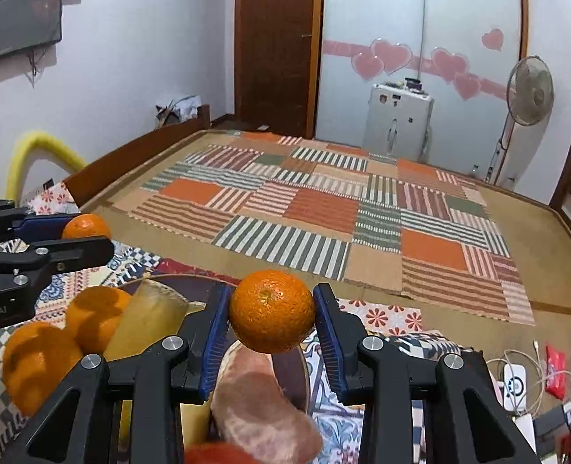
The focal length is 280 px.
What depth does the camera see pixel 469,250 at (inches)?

Estimated at 24.3in.

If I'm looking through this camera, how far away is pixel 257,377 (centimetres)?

About 15.3cm.

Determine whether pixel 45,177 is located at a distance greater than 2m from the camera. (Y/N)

N

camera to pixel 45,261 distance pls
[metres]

Estimated at 0.092m.

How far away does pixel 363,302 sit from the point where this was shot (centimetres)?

I'd estimate 48.3cm.

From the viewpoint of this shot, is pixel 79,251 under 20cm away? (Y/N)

Y

